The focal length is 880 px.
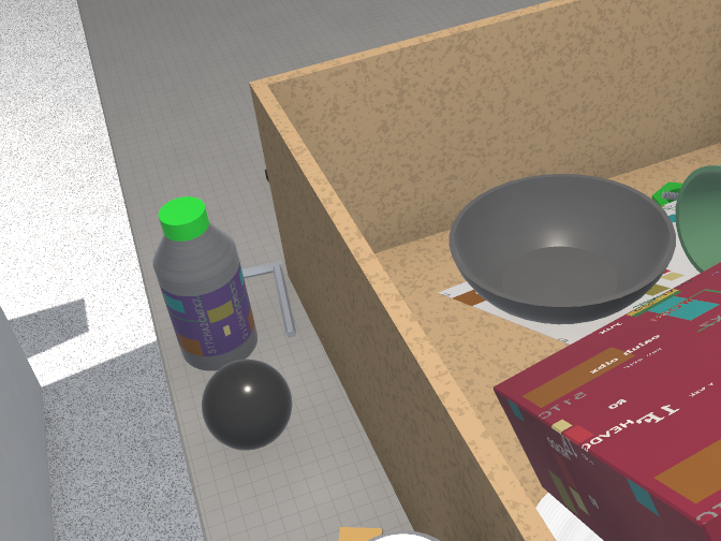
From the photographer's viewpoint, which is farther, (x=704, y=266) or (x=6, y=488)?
(x=6, y=488)

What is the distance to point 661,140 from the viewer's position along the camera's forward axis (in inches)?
28.82

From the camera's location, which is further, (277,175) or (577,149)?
(577,149)

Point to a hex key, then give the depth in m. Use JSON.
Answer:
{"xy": [280, 291], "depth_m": 0.664}

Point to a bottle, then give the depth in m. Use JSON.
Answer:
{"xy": [203, 287], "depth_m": 0.568}

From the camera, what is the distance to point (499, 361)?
595mm

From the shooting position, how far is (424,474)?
43.3 cm

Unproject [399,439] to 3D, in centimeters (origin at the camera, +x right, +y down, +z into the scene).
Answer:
(2.1, 8.9, 46.4)

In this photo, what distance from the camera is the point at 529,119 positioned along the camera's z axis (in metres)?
0.67

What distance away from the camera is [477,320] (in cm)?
62.6

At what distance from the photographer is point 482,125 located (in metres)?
0.66

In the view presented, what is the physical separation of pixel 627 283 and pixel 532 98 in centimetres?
21.9

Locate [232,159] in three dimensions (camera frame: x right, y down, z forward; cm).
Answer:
(-12.0, -10.4, 82.1)

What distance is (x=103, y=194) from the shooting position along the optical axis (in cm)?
224.1

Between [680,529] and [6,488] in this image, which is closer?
[680,529]

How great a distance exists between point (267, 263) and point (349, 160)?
121 millimetres

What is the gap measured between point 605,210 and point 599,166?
219mm

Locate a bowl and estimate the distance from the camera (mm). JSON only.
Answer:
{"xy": [562, 247], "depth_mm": 525}

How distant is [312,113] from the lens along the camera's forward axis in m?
0.60

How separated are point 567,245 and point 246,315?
0.22 metres
